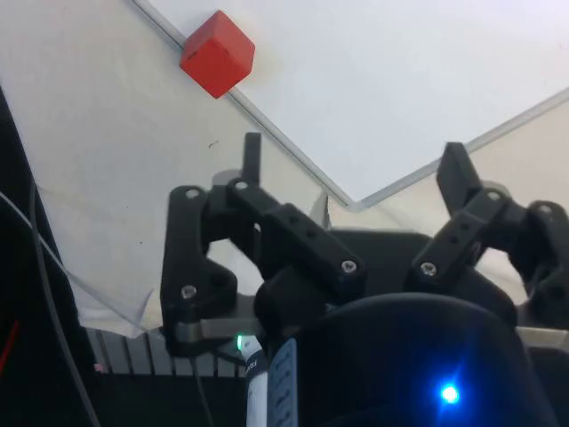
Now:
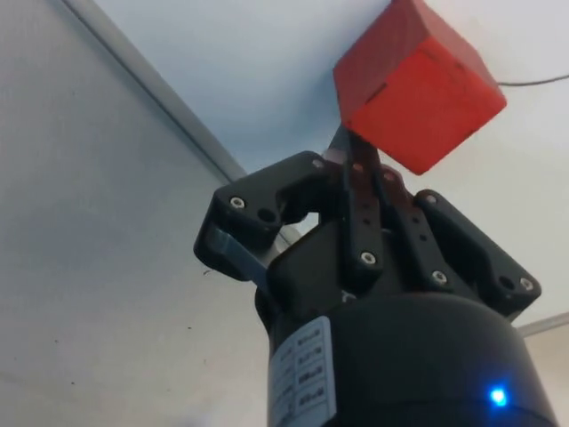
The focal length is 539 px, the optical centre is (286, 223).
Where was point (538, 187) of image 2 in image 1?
[390, 61]
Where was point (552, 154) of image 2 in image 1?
[390, 38]
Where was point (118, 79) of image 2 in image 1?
[142, 21]
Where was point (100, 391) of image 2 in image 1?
[159, 248]
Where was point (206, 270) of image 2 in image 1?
[210, 144]
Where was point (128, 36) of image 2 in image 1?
out of view
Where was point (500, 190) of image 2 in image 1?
[368, 66]
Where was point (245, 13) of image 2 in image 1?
out of view
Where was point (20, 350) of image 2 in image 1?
[106, 216]
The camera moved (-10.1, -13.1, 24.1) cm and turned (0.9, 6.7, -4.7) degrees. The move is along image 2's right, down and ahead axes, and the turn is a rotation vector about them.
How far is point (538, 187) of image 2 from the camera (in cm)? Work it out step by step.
Same point in image 1: (390, 61)
Lens distortion: small
Without the rotation = (390, 61) rotated by (-0.9, -6.7, 4.7) degrees = (338, 79)
Parallax in x = 338 − 538 = -200 px
Pixels from centre = 338 − 286 = 52 px
Depth = (focal length × move right − pixels from centre × move ahead) / parallax = (539 × (-10.1) − 52 × 24.1) / (-200) = (-5443.9 − 1253.2) / (-200) = -6697.1 / (-200) = 33.5 cm
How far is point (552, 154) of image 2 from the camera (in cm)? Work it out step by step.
Same point in image 1: (390, 38)
Lens distortion: small
Without the rotation = (390, 38) rotated by (-0.9, -6.7, 4.7) degrees = (340, 57)
Parallax in x = 340 − 552 = -212 px
Pixels from centre = 340 − 286 = 54 px
Depth = (focal length × move right − pixels from centre × move ahead) / parallax = (539 × (-10.1) − 54 × 24.1) / (-212) = (-5443.9 − 1301.4) / (-212) = -6745.3 / (-212) = 31.8 cm
